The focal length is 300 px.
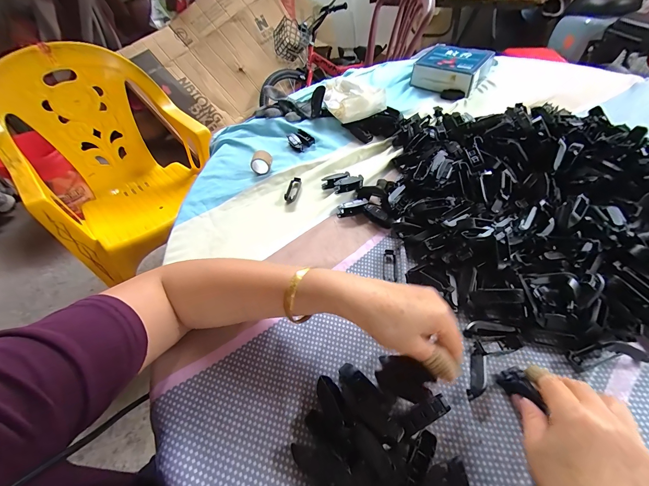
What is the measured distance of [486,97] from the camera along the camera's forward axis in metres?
0.698

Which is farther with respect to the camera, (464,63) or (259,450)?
(464,63)

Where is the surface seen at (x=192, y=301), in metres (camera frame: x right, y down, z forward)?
(-0.129, 0.057, 0.290)

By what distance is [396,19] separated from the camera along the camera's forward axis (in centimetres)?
150.5

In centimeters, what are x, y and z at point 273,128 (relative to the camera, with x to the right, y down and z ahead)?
(-10.6, -23.9, 61.9)

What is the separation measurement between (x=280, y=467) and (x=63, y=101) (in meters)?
1.467

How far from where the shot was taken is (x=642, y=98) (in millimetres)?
652

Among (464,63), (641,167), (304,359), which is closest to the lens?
(304,359)

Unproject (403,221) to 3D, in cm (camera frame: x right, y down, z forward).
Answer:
(10.9, -3.0, 40.7)

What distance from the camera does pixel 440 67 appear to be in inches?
26.42

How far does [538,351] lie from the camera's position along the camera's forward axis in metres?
0.318

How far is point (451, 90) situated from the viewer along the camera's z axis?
0.681 m

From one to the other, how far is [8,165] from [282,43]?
168.7 cm

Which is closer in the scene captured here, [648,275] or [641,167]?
[648,275]

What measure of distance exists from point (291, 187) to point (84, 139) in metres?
1.206

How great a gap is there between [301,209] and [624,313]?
40.4 cm

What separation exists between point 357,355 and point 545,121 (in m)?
0.465

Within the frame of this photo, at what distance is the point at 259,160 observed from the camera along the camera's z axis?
1.682 feet

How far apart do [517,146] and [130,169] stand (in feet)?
4.620

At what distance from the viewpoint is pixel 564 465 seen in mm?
203

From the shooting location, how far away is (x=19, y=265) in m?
1.659

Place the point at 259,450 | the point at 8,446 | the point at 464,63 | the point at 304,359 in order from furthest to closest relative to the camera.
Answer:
the point at 464,63 > the point at 304,359 > the point at 259,450 > the point at 8,446

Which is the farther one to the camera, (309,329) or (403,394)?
(309,329)
